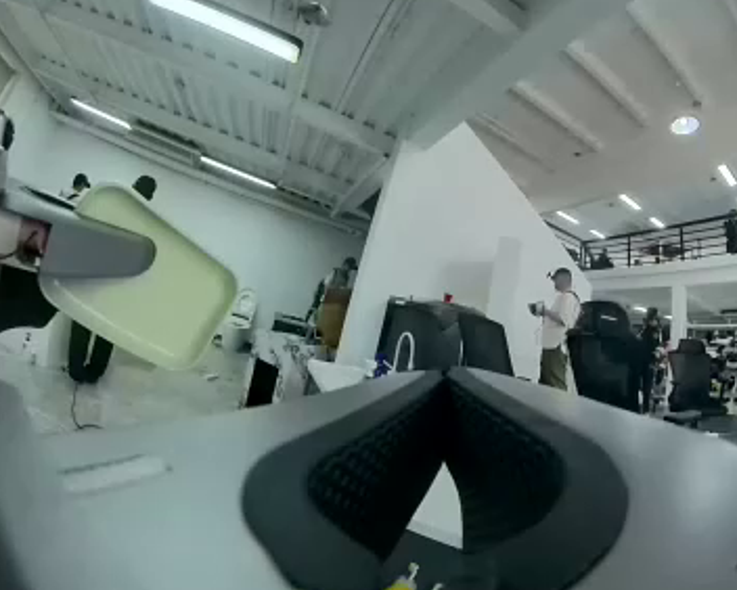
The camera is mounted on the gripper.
Prompt: Depth reading at the spot at pixel column 696, row 252?
Response: 4.0 m

Prompt: Tell me: the spot at pixel column 373, row 5 or the spot at pixel column 323, row 229, which is nearer the camera?
Response: The spot at pixel column 373, row 5

Prompt: what depth is the spot at pixel column 384, row 132 at
Response: 2.8 m

Prompt: i need the depth for the spot at pixel column 172, row 88
Response: 3.1 m

Prompt: Depth check: which is nearer the camera, the spot at pixel column 319, row 63 or the spot at pixel column 440, row 70?
Response: The spot at pixel column 440, row 70

